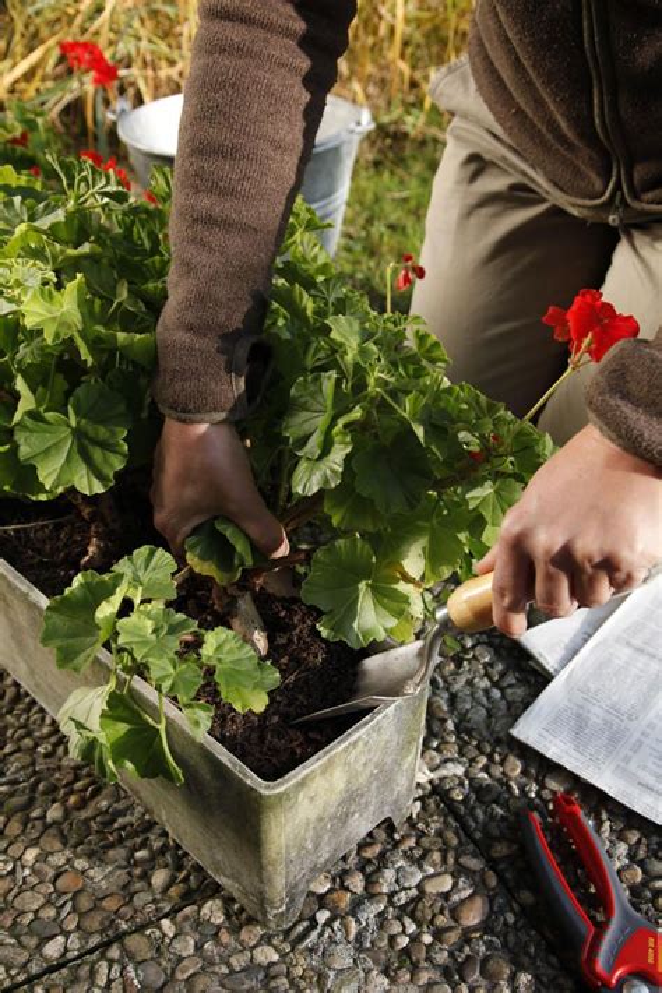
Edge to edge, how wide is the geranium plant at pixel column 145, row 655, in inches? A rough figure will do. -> Approximately 6 in
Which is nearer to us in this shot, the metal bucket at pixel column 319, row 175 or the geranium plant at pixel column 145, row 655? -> The geranium plant
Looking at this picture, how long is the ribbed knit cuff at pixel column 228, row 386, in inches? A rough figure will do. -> Approximately 3 in
